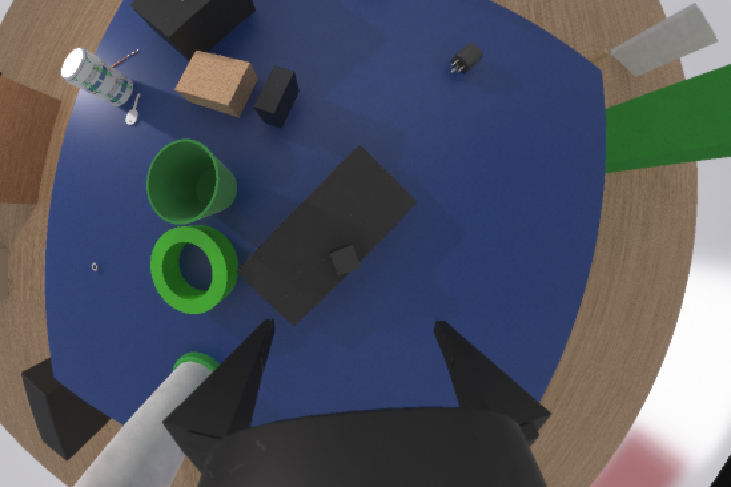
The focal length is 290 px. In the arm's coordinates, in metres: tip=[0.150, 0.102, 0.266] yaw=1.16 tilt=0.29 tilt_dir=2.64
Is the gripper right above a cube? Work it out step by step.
Cube: pixel (345, 258)
Going straight down, the gripper lands at: (338, 258)
Error right in the picture: about 0.007 m
Error up in the picture: about 0.000 m
Picture right, in the arm's axes = (cos(yaw), sin(yaw)) = (cos(1.16), sin(1.16)) = (0.399, 0.917)
Picture up, in the arm's axes = (-sin(yaw), cos(yaw)) = (-0.917, 0.399)
Move = error right * picture right + error up * picture up = 0.007 * (0.399, 0.917) + 0.000 * (-0.917, 0.399) = (0.003, 0.006) m
New position = tip + move = (0.150, 0.102) + (0.003, 0.006) = (0.153, 0.108) m
Distance to move = sqrt(0.003^2 + 0.006^2) = 0.007 m
Lined up (within 0.02 m)? 0.007 < 0.02, so yes
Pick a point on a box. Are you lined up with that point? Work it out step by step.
Box: pixel (322, 229)
Going straight down, the gripper lands at: (338, 258)
Error right in the picture: about -0.019 m
Error up in the picture: about 0.030 m
Picture right, in the arm's axes = (cos(yaw), sin(yaw)) = (cos(1.16), sin(1.16)) = (0.399, 0.917)
Picture up, in the arm's axes = (-sin(yaw), cos(yaw)) = (-0.917, 0.399)
Move = error right * picture right + error up * picture up = -0.019 * (0.399, 0.917) + 0.030 * (-0.917, 0.399) = (-0.035, -0.005) m
New position = tip + move = (0.150, 0.102) + (-0.035, -0.005) = (0.115, 0.097) m
Distance to move = sqrt((-0.035)^2 + (-0.005)^2) = 0.035 m
Lined up (within 0.02 m)? 0.035 >= 0.02, so no
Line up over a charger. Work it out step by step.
Charger: pixel (466, 59)
Going straight down, the gripper lands at: (338, 258)
Error right in the picture: about 0.185 m
Error up in the picture: about 0.280 m
Picture right, in the arm's axes = (cos(yaw), sin(yaw)) = (cos(1.16), sin(1.16)) = (0.399, 0.917)
Picture up, in the arm's axes = (-sin(yaw), cos(yaw)) = (-0.917, 0.399)
Move = error right * picture right + error up * picture up = 0.185 * (0.399, 0.917) + 0.280 * (-0.917, 0.399) = (-0.183, 0.281) m
New position = tip + move = (0.150, 0.102) + (-0.183, 0.281) = (-0.033, 0.383) m
Distance to move = sqrt((-0.183)^2 + 0.281^2) = 0.335 m
Lined up to begin with (within 0.02 m)? 0.335 >= 0.02, so no
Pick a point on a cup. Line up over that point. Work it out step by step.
Cup: pixel (188, 182)
Going straight down, the gripper lands at: (338, 258)
Error right in the picture: about -0.202 m
Error up in the picture: about 0.088 m
Picture right, in the arm's axes = (cos(yaw), sin(yaw)) = (cos(1.16), sin(1.16)) = (0.399, 0.917)
Picture up, in the arm's axes = (-sin(yaw), cos(yaw)) = (-0.917, 0.399)
Move = error right * picture right + error up * picture up = -0.202 * (0.399, 0.917) + 0.088 * (-0.917, 0.399) = (-0.161, -0.150) m
New position = tip + move = (0.150, 0.102) + (-0.161, -0.150) = (-0.011, -0.048) m
Distance to move = sqrt((-0.161)^2 + (-0.150)^2) = 0.220 m
Lined up to begin with (within 0.02 m)? 0.220 >= 0.02, so no
